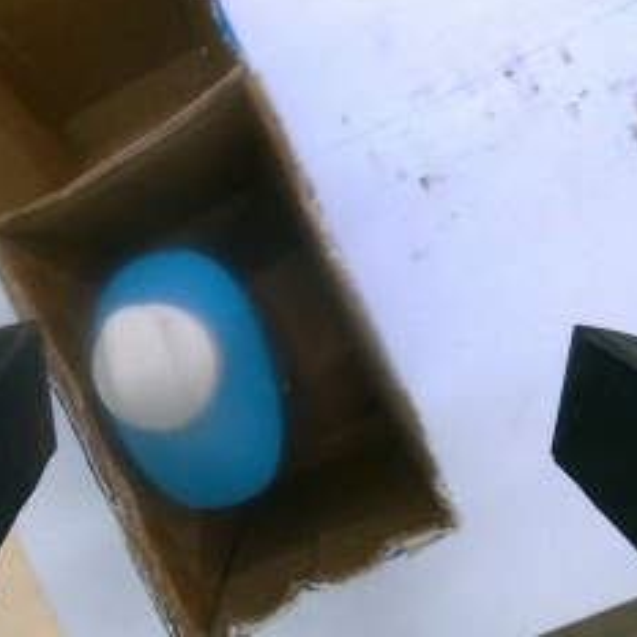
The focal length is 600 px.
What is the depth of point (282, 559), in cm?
20.8
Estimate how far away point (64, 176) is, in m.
0.30
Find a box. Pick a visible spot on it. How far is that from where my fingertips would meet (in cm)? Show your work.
Where the fingertips would meet: pixel (294, 349), depth: about 11.4 cm
Box: pixel (105, 121), depth: about 34.9 cm
Ahead = object depth - fingertip depth = 34.9 - 11.4 = 23.5 cm
Right of the fingertips: about -9.1 cm
Down from the fingertips: about -11.8 cm
Total distance = sqrt(ahead^2 + right^2 + down^2) = sqrt(23.5^2 + (-9.1)^2 + (-11.8)^2) = 27.8 cm
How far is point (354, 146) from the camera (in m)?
0.34
